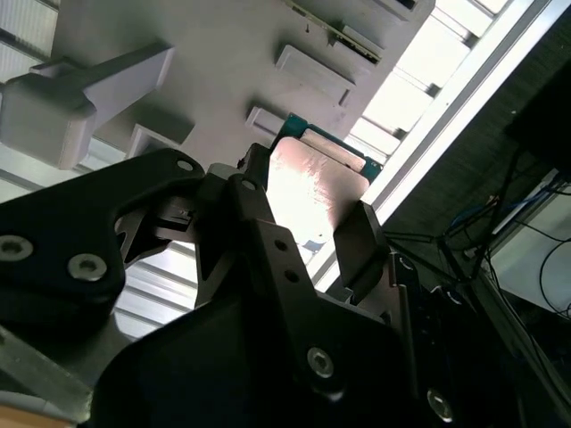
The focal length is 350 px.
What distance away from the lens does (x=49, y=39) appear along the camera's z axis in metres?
0.250

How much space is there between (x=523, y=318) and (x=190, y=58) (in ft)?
5.909

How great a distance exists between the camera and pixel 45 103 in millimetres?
130

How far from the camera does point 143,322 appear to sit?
40.8 cm

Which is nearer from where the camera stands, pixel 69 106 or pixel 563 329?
pixel 69 106

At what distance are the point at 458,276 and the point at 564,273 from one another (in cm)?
55.0

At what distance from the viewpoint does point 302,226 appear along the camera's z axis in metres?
0.160

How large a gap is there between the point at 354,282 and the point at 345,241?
22 mm

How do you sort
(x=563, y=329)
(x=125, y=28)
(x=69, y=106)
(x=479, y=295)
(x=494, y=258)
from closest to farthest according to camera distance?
1. (x=69, y=106)
2. (x=125, y=28)
3. (x=479, y=295)
4. (x=494, y=258)
5. (x=563, y=329)

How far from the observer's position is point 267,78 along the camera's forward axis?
0.840 ft

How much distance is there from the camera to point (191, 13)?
0.235m

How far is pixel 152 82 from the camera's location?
0.241 m

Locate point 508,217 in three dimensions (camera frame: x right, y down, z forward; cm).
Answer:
(65.8, 1.7, 102.6)

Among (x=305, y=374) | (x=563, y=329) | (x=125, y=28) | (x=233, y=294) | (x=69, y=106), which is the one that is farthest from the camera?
(x=563, y=329)

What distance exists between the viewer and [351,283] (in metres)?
0.134

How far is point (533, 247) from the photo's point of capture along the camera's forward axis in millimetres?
1211

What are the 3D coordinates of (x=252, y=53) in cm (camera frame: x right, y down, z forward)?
(-2.2, -11.1, 24.7)

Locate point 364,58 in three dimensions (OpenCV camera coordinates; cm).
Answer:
(5.2, -9.9, 22.7)

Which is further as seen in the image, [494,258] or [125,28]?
[494,258]

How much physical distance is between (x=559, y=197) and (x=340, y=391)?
134.9 centimetres

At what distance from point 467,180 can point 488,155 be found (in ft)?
0.342

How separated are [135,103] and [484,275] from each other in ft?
3.700

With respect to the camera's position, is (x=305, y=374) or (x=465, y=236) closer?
(x=305, y=374)
